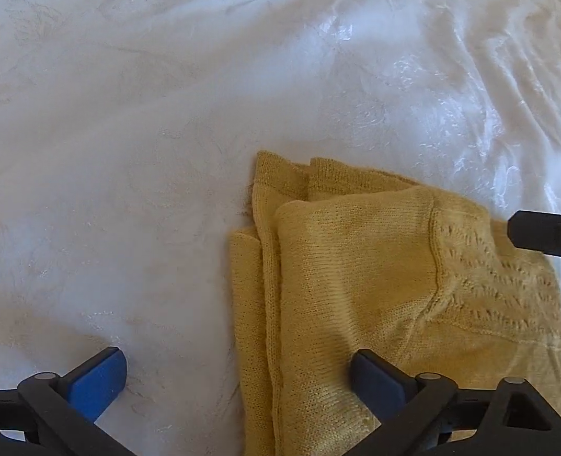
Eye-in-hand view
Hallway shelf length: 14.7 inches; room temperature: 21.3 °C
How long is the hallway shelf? 14.7 inches
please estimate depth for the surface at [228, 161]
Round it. 18 centimetres.
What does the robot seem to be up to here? It seems to be handling or folding a piece of knit clothing.
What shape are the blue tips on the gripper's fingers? Rounded at the ends
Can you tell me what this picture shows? A folded mustard-yellow knit item lies on a shiny, wrinkled white surface, with black gripper fingers with blue pads at the bottom of the view.
